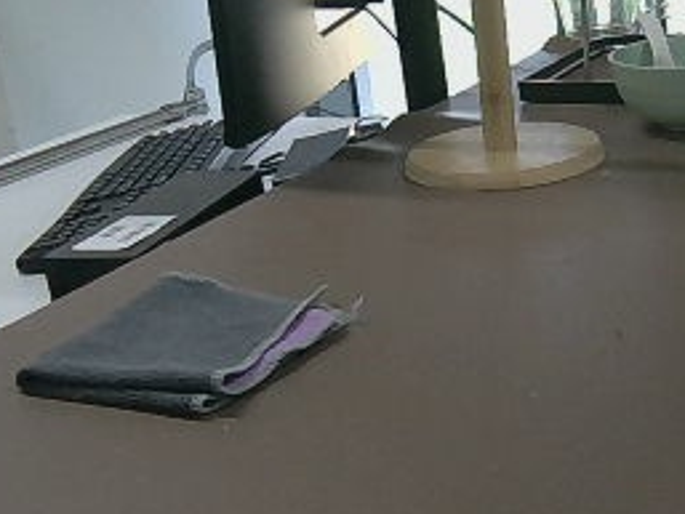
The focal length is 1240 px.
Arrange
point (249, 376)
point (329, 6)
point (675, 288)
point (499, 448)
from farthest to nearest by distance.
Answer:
point (329, 6)
point (675, 288)
point (249, 376)
point (499, 448)

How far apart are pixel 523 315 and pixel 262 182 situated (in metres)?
0.54

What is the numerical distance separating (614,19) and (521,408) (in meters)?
0.69

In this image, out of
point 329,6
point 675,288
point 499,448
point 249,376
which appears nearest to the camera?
point 499,448

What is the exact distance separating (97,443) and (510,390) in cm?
18.6

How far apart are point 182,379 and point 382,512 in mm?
150

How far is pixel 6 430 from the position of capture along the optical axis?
0.59 meters

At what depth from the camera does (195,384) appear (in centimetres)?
58.1

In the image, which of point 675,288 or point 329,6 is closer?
point 675,288

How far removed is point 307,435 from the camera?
0.54 meters

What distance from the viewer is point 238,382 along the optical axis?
585 mm

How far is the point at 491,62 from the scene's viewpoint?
34.86 inches

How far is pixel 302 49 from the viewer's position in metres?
1.04

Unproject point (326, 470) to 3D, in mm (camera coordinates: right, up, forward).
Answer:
(-6, -87, 509)

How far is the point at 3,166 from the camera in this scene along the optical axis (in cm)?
148.6

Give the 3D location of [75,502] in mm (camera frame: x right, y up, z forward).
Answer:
(-107, -100, 518)

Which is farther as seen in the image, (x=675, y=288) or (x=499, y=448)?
(x=675, y=288)

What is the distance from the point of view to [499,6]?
871 millimetres

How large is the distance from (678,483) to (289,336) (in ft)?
0.77

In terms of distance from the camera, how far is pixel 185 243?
0.83 meters

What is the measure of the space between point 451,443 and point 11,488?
185 millimetres

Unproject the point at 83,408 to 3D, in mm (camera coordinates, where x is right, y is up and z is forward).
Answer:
(-121, -72, 603)
